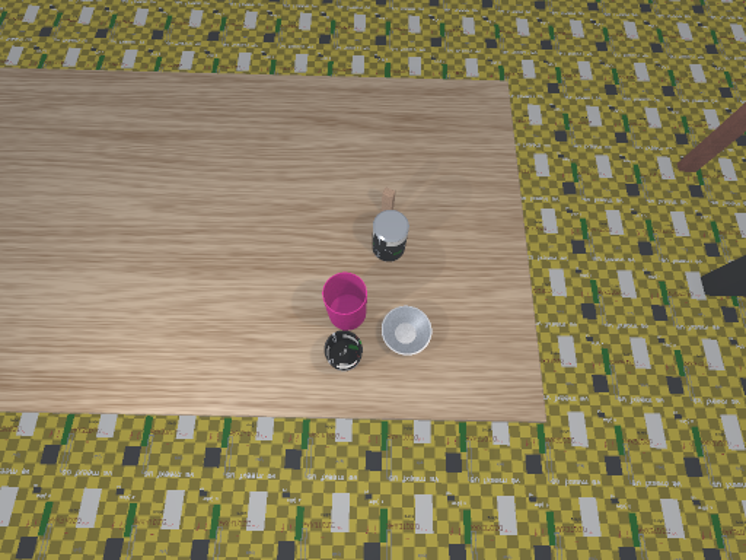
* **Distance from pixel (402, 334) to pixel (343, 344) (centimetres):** 12.7
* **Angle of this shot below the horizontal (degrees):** 70
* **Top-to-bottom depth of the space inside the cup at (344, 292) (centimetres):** 12.5
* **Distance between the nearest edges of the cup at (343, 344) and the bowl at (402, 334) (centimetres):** 4.6
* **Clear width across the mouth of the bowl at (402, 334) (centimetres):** 9.7
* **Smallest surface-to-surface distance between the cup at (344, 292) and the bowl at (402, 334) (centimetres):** 3.9
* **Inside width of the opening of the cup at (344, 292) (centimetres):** 7.9
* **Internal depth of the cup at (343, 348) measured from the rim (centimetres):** 5.9
